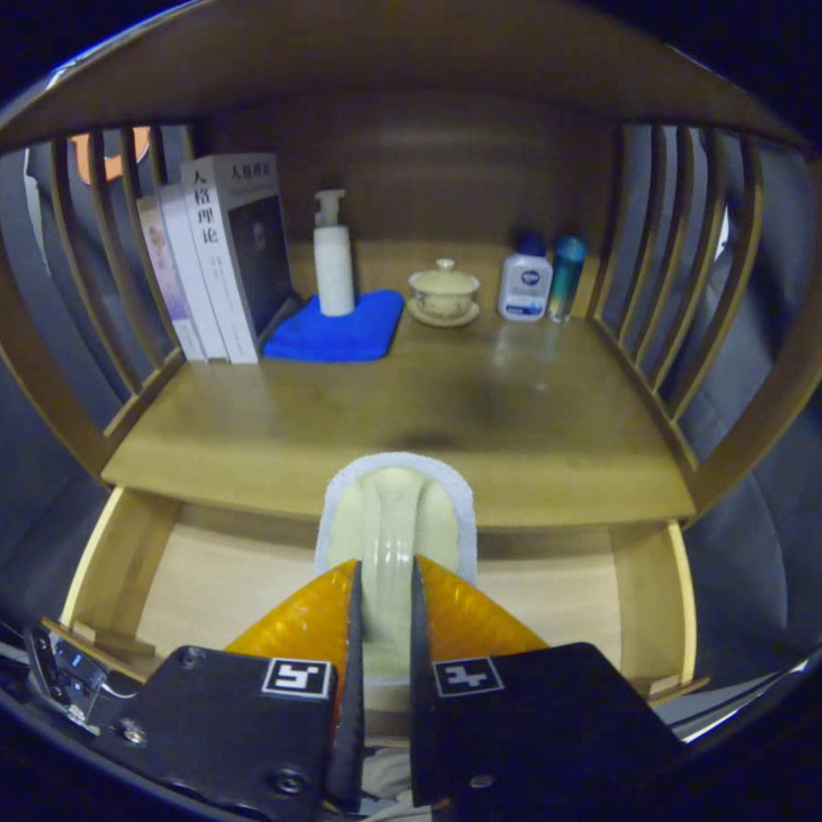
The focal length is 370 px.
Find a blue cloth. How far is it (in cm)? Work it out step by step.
Position in the image: (316, 338)
Edge pixels: (274, 332), (396, 324)
Apparent span = √((396 − 274)² + (332 − 324)²) = 122 px
Physical span ≈ 13.7 cm
Distance from the camera = focal length × physical span ÷ apparent span = 370 × 13.7 ÷ 122 = 41.5 cm
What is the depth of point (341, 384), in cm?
35.2
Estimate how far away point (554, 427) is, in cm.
30.0
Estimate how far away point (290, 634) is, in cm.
8.2
